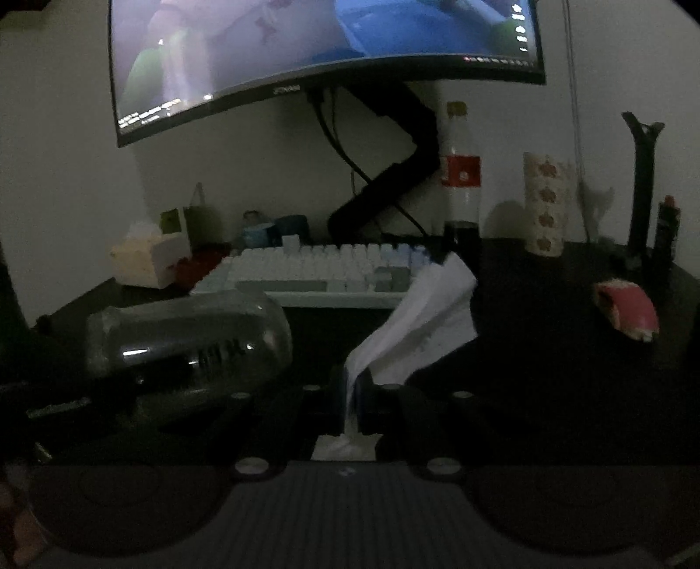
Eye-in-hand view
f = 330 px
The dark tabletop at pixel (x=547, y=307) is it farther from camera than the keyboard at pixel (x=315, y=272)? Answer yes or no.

No

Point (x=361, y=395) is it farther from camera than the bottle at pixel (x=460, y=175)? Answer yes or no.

No

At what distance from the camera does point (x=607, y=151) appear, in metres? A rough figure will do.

Looks like 0.43 m.

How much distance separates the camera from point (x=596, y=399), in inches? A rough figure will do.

It's about 7 in away.

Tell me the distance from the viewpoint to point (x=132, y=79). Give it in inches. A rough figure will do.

Approximately 13 in.

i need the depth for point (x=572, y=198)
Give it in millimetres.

Looks like 496 mm.

